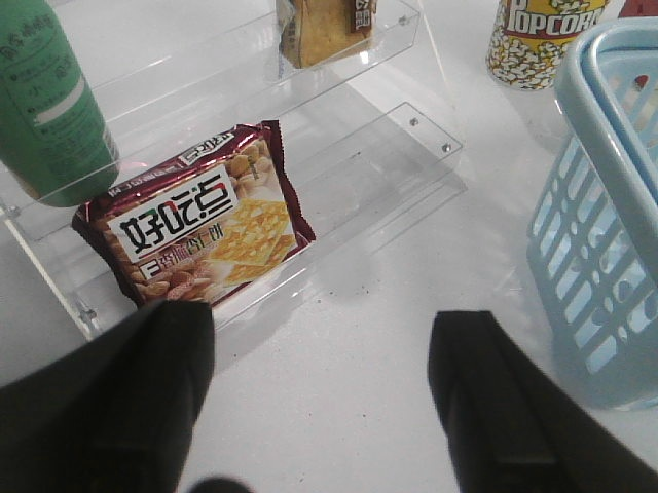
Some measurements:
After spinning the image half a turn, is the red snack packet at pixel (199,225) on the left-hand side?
no
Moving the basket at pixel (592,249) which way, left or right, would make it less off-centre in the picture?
left
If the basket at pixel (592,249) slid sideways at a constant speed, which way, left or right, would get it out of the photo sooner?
right
